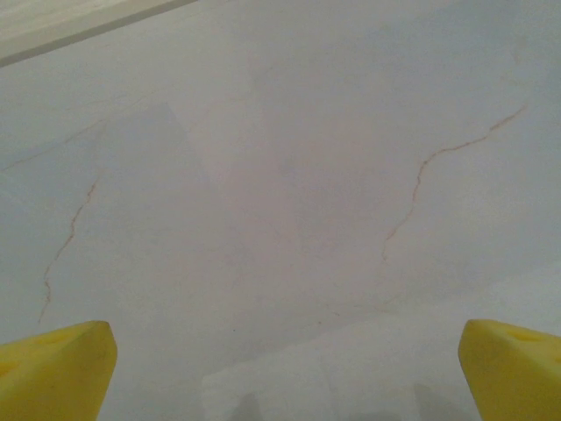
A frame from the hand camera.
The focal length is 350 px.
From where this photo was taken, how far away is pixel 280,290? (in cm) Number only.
16.4

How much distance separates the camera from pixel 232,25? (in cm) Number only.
31.4

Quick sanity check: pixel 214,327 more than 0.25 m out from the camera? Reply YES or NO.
NO

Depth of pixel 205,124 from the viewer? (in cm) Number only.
24.2

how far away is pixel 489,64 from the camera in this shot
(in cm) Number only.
22.1

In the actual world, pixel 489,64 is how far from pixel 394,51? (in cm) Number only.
6.2

